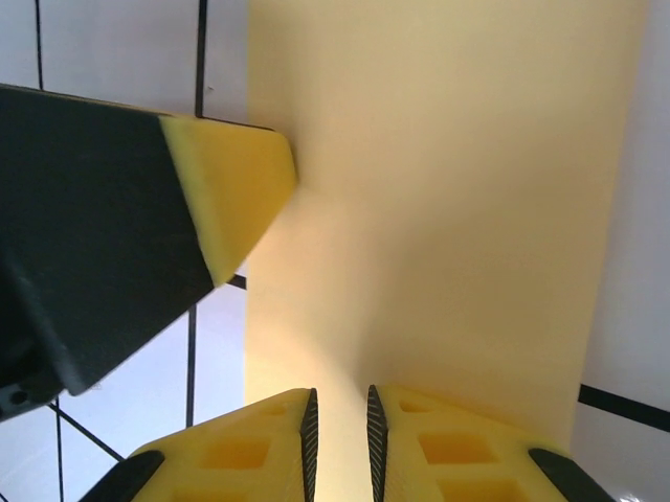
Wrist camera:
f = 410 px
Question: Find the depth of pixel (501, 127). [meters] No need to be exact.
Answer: 0.08 meters

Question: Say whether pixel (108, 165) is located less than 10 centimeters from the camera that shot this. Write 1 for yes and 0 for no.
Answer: 1

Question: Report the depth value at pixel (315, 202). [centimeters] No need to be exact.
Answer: 11 centimeters

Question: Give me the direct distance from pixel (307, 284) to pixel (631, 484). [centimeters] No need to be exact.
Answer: 8 centimeters

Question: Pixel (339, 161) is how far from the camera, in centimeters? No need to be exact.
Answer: 10 centimeters

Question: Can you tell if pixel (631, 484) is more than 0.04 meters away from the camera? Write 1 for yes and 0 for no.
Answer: 1

